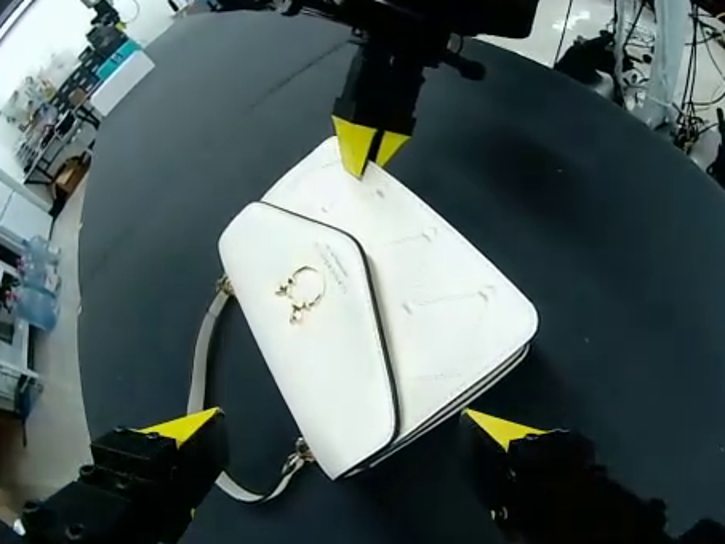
Is the surface at (282, 461) more distant from the camera than 0.13 m?
[A] Yes
[B] No
Answer:
A
What depth does the camera see the surface at (116, 365) at?
[A] 0.446 m
[B] 0.314 m
Answer:
B
Is the surface at (397, 442) farther from the camera than the surface at (140, 327), or is it the other way around?
[A] the surface at (397, 442)
[B] the surface at (140, 327)
Answer:
B
